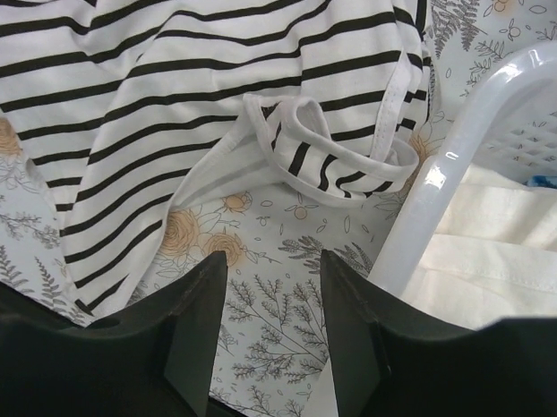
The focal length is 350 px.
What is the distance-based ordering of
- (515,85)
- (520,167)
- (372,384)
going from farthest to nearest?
(520,167), (515,85), (372,384)

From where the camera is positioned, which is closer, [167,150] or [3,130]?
[167,150]

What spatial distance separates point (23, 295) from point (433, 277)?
1.012ft

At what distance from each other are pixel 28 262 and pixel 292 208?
21.4 centimetres

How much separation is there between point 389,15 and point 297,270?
6.82 inches

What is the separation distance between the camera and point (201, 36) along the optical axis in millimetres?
204

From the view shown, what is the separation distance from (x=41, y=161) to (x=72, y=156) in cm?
2.5

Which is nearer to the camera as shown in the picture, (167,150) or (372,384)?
(372,384)

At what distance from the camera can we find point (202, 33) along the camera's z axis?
0.672 ft

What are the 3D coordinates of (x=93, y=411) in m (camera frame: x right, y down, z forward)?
(-0.027, 0.029, 0.049)

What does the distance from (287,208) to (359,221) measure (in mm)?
54

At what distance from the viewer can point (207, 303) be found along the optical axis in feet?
0.351

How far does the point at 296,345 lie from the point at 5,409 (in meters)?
0.258

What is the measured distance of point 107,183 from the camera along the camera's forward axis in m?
0.219

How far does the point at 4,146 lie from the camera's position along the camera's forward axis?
262 millimetres

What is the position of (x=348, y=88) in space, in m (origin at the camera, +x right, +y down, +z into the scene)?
(0.037, -0.063, 0.185)

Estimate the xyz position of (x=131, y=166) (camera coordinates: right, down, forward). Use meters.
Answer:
(-0.095, -0.027, 0.226)

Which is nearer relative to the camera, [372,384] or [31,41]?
[372,384]

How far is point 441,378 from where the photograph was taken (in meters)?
0.047

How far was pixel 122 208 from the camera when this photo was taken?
23.6 centimetres

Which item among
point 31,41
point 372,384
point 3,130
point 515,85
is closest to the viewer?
point 372,384

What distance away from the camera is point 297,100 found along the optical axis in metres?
0.165

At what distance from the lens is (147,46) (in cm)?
21.1
